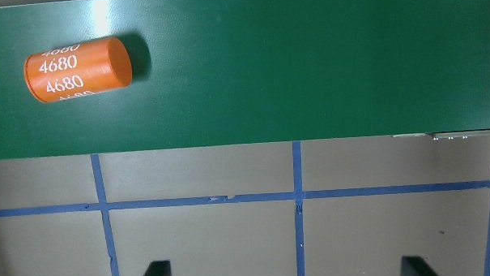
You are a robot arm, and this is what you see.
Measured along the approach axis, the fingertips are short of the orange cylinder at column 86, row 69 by 19cm.
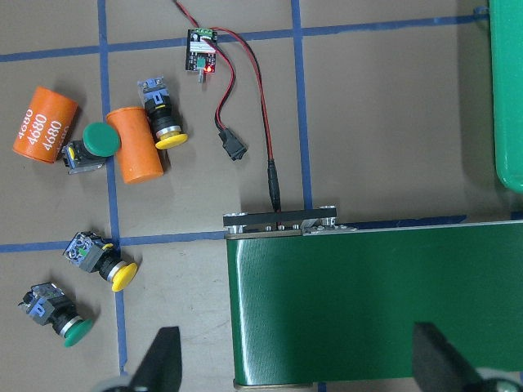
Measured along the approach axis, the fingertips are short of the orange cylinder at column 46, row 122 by 28cm.
